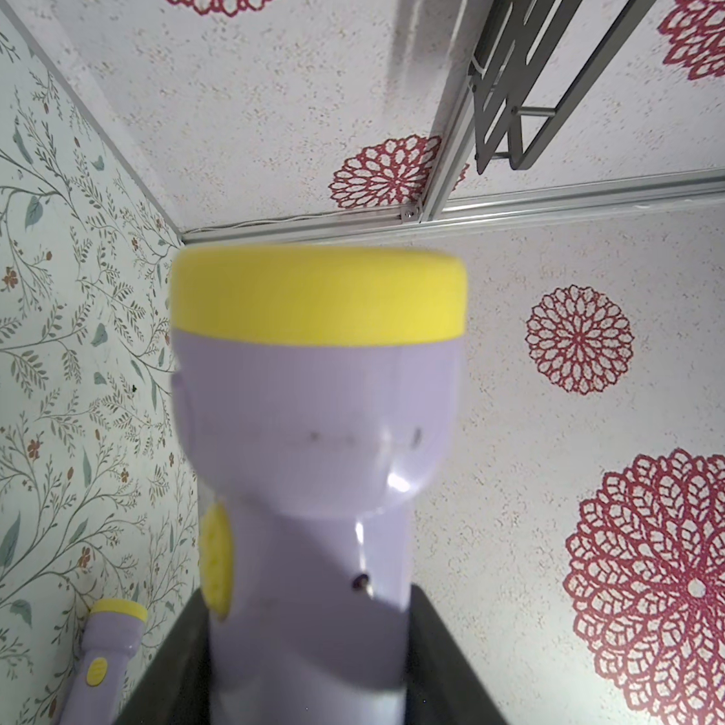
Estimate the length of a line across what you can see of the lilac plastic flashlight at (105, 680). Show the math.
Actual size ≈ 3.4 cm
Edge pixels: (76, 672), (122, 685)
Size in pixels = √((122 − 76)² + (685 − 672)²) = 48 px
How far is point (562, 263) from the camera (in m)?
0.75
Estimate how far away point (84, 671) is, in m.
0.32
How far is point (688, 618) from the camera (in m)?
0.67
